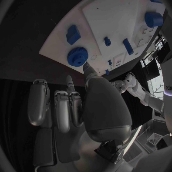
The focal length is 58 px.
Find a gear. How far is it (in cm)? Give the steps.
Location: (78, 57)
Opposite edges: (69, 64), (85, 48)
Apparent size = √((85 − 69)² + (64 − 48)²) = 23 px
Actual size ≈ 5.8 cm
Depth = focal length × actual size / apparent size = 58 × 5.8 / 23 = 14.6 cm
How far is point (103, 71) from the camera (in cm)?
36.1
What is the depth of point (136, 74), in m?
1.070
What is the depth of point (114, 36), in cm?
11.2
